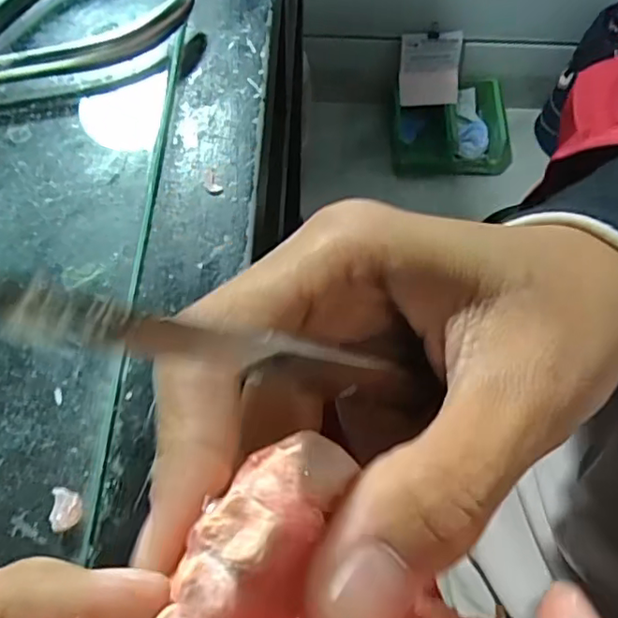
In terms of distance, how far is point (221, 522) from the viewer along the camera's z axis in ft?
0.294

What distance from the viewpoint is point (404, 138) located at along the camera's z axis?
1.079 meters

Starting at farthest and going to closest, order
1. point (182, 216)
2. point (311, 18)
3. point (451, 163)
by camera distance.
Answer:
point (451, 163)
point (311, 18)
point (182, 216)

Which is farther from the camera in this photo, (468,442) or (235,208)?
(235,208)

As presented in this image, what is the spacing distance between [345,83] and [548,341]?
108.6 centimetres

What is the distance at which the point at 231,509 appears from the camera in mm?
91

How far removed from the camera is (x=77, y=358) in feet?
0.534

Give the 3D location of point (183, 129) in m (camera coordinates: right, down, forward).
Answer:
(-0.042, -0.060, 0.195)

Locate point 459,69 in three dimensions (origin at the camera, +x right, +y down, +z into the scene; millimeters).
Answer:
(273, -434, 1048)

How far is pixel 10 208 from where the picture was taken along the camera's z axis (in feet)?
0.584

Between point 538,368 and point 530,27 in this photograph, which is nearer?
point 538,368

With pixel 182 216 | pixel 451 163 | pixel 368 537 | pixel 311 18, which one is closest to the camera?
pixel 368 537

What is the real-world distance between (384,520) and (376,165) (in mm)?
1162

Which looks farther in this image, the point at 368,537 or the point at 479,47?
the point at 479,47

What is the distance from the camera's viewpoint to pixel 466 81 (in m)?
1.077

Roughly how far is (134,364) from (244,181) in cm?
6.7

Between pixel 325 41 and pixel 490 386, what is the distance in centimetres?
102.3

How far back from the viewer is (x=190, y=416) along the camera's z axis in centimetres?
10.1

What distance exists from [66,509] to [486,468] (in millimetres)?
100

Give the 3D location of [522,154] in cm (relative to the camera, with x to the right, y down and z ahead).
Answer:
(45.4, -32.7, 122.7)

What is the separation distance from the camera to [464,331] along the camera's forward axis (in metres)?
0.118

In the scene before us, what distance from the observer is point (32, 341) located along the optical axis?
6.47 inches
